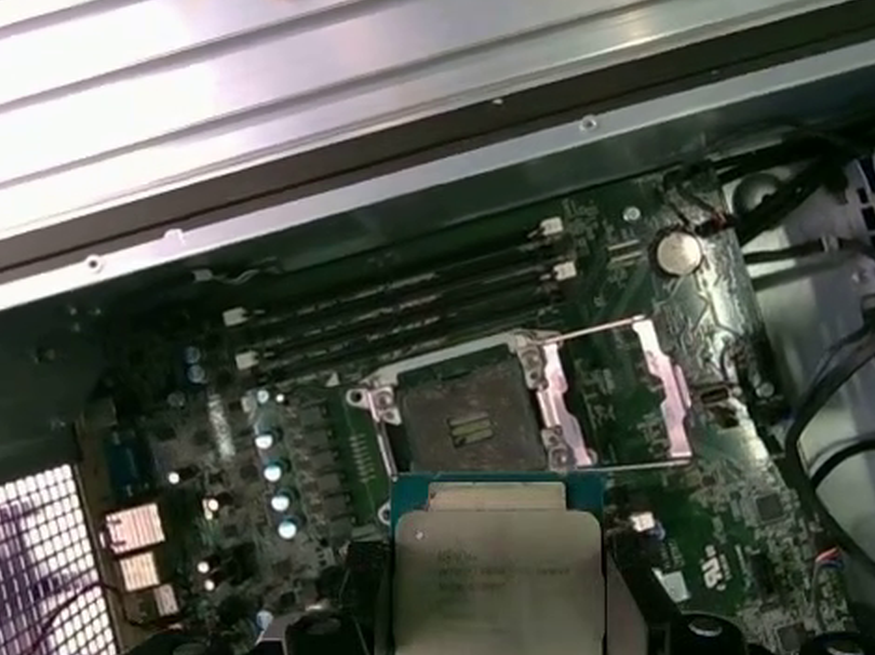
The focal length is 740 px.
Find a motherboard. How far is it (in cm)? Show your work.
Location: (576, 334)
Opposite edges: (113, 540), (784, 402)
Size in the image = sqrt((784 - 113)^2 + (540 - 402)^2) = 685 px
True size: about 30.1 cm
Distance = focal length * true size / size in the image = 740 * 30.1 / 685 = 32.5 cm
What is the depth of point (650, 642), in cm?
11.3
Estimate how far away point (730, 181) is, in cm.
36.1
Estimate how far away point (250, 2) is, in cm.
37.5
